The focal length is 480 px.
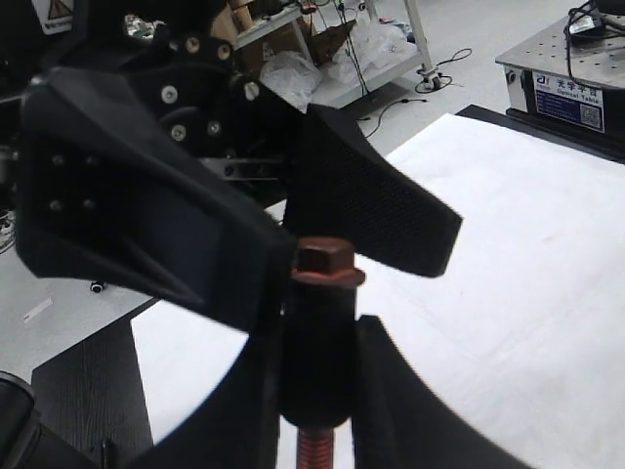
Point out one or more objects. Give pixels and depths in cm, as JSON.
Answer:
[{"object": "bolt", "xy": [327, 262], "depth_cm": 10.5}]

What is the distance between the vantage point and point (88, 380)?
63.6 cm

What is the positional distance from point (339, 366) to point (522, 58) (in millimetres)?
736

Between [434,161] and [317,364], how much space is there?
62.9cm

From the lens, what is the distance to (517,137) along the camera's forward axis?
66.4 centimetres

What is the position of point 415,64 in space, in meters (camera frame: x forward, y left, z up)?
(2.431, -0.492, 0.756)

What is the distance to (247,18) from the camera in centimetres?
216.3

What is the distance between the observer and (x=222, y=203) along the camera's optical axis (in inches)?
3.69

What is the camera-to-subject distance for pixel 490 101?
2.035 meters

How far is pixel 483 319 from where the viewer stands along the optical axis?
46.0 cm

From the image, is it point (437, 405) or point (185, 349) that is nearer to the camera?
point (437, 405)

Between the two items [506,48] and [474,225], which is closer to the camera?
[474,225]

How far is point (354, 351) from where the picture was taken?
10.6 cm

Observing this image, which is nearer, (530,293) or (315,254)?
(315,254)

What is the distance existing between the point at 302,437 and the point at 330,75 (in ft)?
9.031

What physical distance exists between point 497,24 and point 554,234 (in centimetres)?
245.0

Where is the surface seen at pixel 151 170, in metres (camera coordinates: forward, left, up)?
(0.098, 0.034, 0.009)

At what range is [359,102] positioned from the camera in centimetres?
259.8
